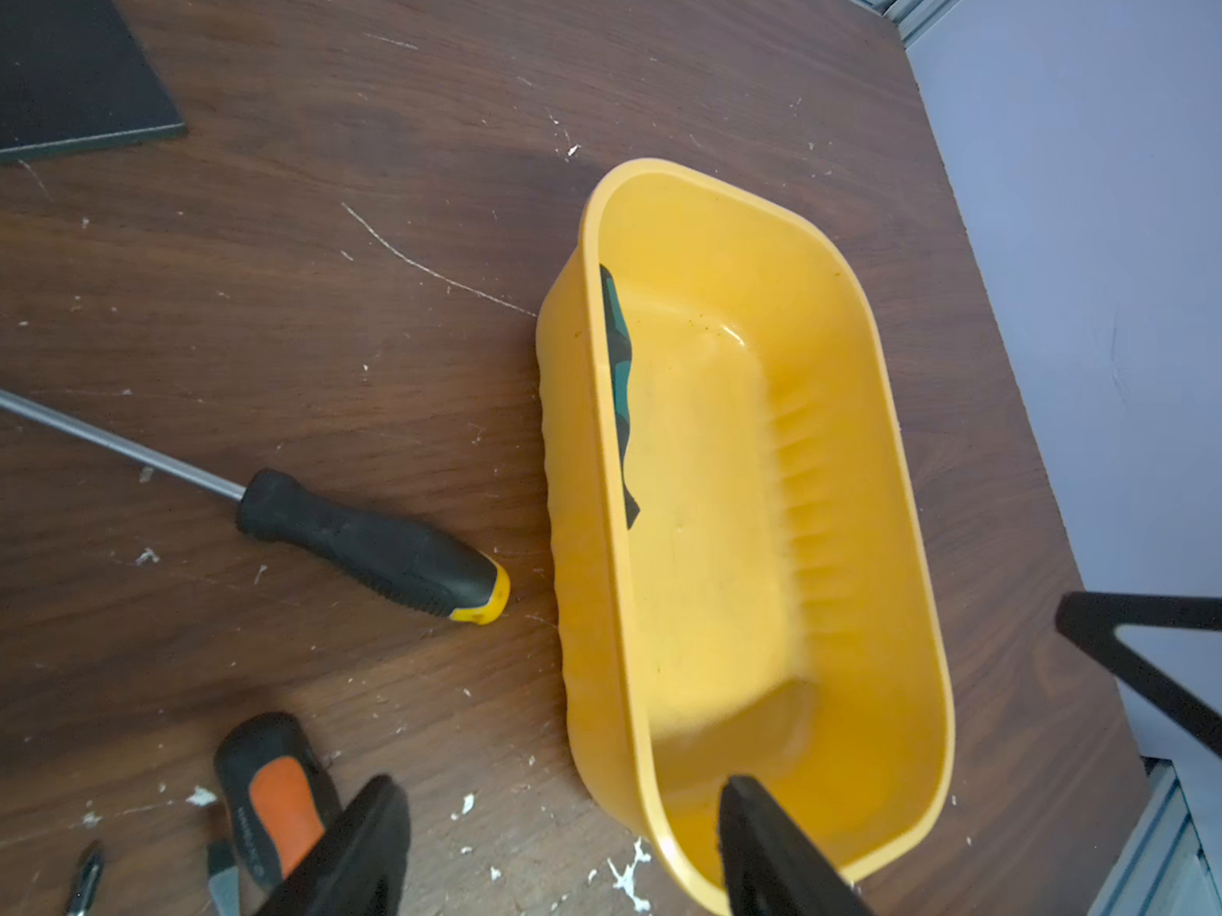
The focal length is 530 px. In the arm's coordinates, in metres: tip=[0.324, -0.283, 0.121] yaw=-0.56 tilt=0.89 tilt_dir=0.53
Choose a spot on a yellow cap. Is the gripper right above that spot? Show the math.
Yellow cap: at (483, 601)
Where the gripper would land: (410, 723)
Gap right in the picture ≈ 0.015 m
Gap up in the picture ≈ 0.036 m
Picture right, in the arm's axes = (cos(yaw), sin(yaw)) = (cos(-0.56), sin(-0.56)) = (0.847, -0.531)
Picture up, in the arm's axes = (-sin(yaw), cos(yaw)) = (0.531, 0.847)
Move = gap right · picture right + gap up · picture up = 0.015 · (0.847, -0.531) + 0.036 · (0.531, 0.847) = (0.032, 0.023) m
New position = tip + move = (0.324, -0.283) + (0.032, 0.023) = (0.356, -0.260) m
Distance to move = √(0.032² + 0.023²) = 0.039 m
Lined up (within 0.02 m)? 0.039 ≥ 0.02, so no
